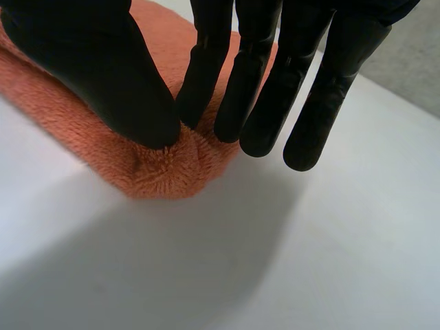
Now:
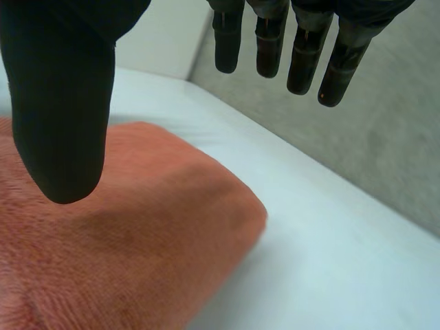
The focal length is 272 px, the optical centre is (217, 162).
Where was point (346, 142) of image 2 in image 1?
out of view
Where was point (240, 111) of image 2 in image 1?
out of view
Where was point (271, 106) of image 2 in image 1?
out of view
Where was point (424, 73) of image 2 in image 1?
out of view
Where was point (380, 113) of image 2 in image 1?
out of view
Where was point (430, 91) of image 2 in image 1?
out of view
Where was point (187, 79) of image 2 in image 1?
out of view
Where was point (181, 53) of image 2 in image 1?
out of view
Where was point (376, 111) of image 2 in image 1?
out of view
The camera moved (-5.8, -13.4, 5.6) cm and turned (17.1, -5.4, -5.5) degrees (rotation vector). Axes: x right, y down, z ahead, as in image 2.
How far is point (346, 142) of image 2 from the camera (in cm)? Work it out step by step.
In image 1: out of view, so can't triangulate
Estimated depth ≈ 62.0 cm
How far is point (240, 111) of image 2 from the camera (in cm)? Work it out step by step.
In image 1: out of view, so can't triangulate
Estimated depth ≈ 80.2 cm
